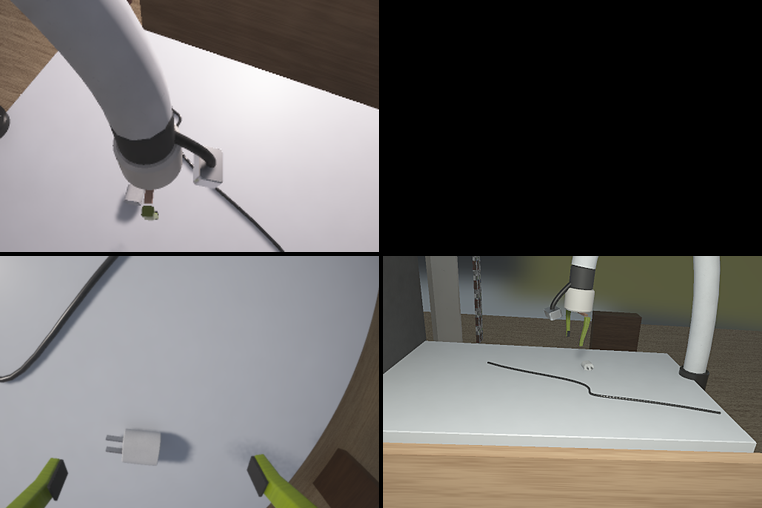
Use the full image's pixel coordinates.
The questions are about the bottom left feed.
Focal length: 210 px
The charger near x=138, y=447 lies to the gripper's left.
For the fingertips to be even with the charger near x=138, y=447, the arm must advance 65 mm.
